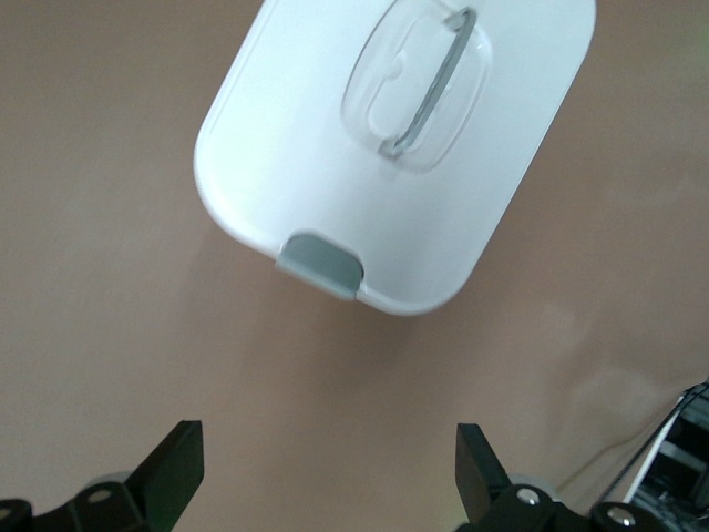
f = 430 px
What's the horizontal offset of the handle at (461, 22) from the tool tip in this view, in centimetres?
right: 9.1 centimetres
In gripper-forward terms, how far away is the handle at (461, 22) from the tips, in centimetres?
19.1 centimetres
